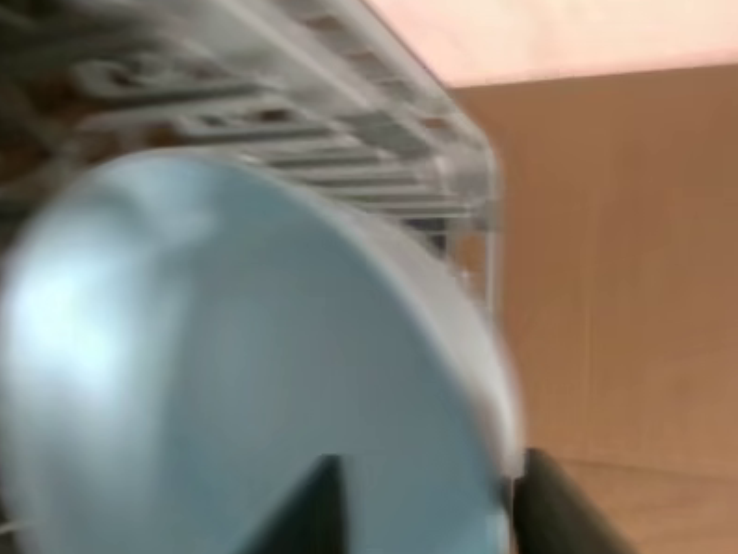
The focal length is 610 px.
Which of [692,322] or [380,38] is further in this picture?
[692,322]

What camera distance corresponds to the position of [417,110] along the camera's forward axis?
1.284ft

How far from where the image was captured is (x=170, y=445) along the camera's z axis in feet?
0.425

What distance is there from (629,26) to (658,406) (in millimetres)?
363

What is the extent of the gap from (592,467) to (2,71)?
59.3 cm

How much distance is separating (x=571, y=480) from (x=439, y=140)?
0.390 metres

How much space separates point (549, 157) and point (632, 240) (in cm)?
12.6

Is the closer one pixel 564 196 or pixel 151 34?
pixel 151 34

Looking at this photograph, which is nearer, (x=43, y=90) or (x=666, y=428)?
(x=43, y=90)

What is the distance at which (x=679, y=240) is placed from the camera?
0.576 meters

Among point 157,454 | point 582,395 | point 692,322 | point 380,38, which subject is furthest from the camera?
point 582,395

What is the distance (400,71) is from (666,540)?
1.730 ft

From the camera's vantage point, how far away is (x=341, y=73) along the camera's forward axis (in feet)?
1.081

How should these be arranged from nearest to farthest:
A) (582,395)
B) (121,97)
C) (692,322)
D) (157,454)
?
(157,454) → (121,97) → (692,322) → (582,395)

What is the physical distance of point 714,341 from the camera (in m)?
0.560

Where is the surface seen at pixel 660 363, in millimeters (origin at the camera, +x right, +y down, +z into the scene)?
(293, 87, 581)

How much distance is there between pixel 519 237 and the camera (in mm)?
647

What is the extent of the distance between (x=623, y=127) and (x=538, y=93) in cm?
9.9

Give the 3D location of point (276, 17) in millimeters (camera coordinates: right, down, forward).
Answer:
(-40, -114, 270)

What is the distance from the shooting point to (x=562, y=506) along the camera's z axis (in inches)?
2.79

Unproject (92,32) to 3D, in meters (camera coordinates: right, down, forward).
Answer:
(-0.108, -0.096, 0.246)

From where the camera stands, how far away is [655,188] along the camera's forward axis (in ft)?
1.925

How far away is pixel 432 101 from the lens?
37.9 centimetres
